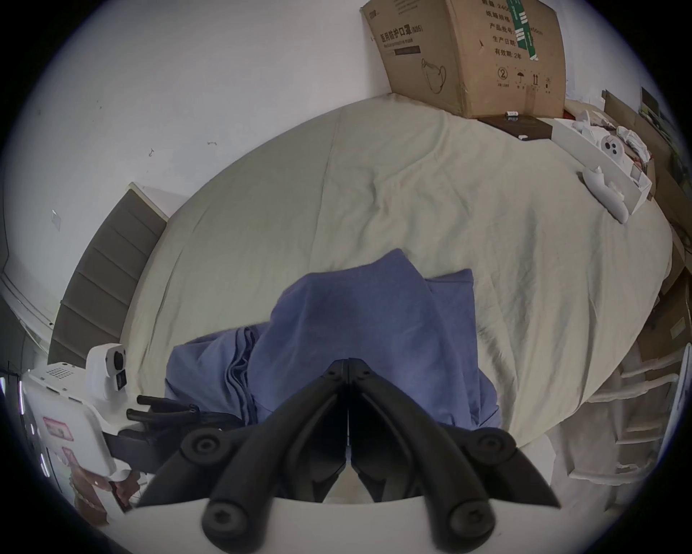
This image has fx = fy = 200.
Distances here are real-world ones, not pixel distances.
**Question:** how far apart the point at (335, 409) and the point at (227, 140)
**Answer:** Roughly 117.7 cm

**Question:** Pick the farther one: the point at (335, 409) or the point at (450, 166).
**Answer:** The point at (450, 166)

**Question:** Find the distance between the point at (426, 247) and the camera.
**Answer:** Roughly 22.6 cm

**Question:** Work out whether the point at (472, 261) or the point at (472, 180) is the more distant one.
**Answer:** The point at (472, 180)

**Question:** Between the point at (227, 140) and the point at (502, 210), which is at greater depth?
**Answer:** The point at (227, 140)

